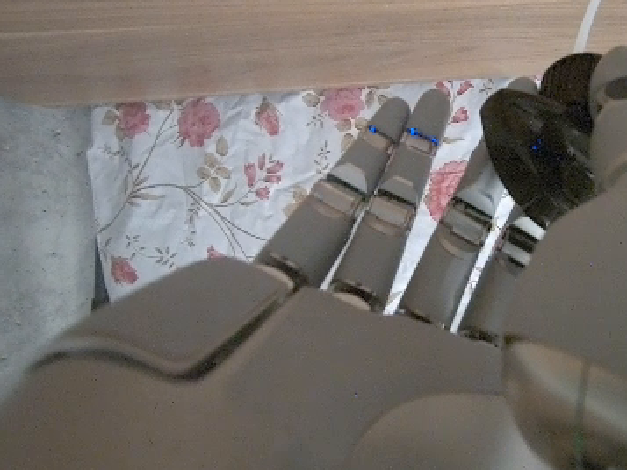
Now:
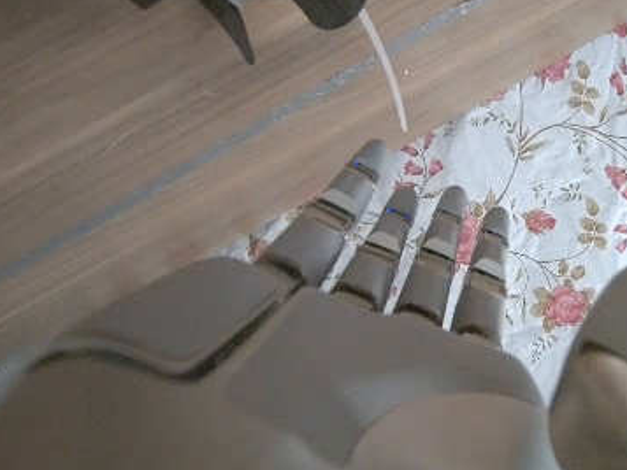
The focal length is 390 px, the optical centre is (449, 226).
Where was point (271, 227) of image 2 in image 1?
[286, 99]
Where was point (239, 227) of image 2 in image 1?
[257, 77]
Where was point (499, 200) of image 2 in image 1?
hidden
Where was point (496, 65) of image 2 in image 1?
[555, 31]
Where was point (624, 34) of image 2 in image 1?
out of view
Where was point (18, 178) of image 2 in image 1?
out of view
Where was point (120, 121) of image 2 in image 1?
out of view
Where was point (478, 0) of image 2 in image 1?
out of view
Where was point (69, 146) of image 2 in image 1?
out of view
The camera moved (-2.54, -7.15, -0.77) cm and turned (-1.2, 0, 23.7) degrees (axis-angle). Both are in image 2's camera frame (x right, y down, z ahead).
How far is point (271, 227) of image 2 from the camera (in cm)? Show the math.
In image 1: (286, 99)
Lens distortion: small, but non-square pixels can throw off triangulation
Depth by eye ≈ 55.3 cm
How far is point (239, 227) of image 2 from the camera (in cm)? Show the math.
In image 1: (257, 77)
Lens distortion: small, but non-square pixels can throw off triangulation
Depth by eye ≈ 49.0 cm
